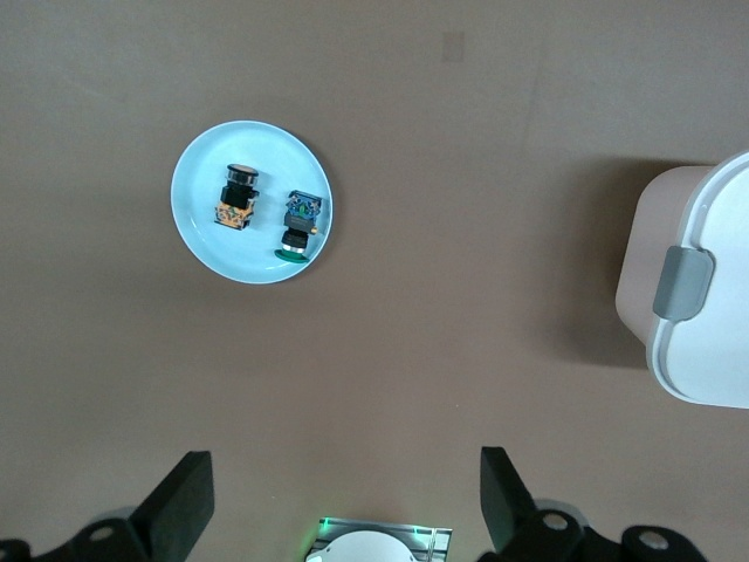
### What's the planar correction from the current tool axis to the green-capped switch at pixel [301, 221]? A rough figure will do.
Left: 8 cm, up: 10 cm

### How far away from the fingertips is the orange switch at pixel [236, 199]? A rough figure will do.
Approximately 40 cm

### Is the gap between the fingertips and the plate at pixel [207, 242] smaller than 70 cm?
Yes

### Along the approach axis only, how far from the fingertips to the green-capped switch at pixel [301, 221]? A rough figure will do.
Approximately 35 cm

